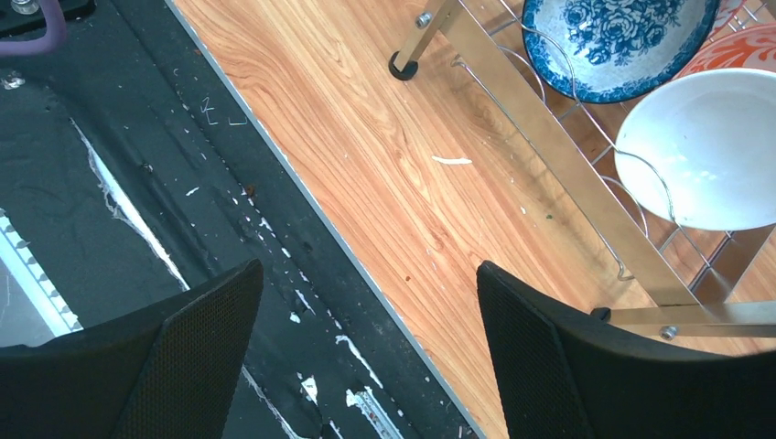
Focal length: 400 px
**Lateral offset, tool tip to the dish rack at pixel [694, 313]?
(1) left: 202mm
(2) right: 202mm**
(2) right: 202mm

**Work out how far left or right the blue-white bowl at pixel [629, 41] is from the claw.
(1) right: 193mm
(2) left: 193mm**
(1) right: 193mm

**Is the dish rack still farther away than 15mm along the line the tool tip is pointing?
(1) Yes
(2) No**
(1) Yes

**Along the line the hand is pointing, how far ahead of the fingertips does the blue-white bowl lie?
(1) 215mm
(2) 98mm
(3) 45mm
(4) 21mm**
(1) 215mm

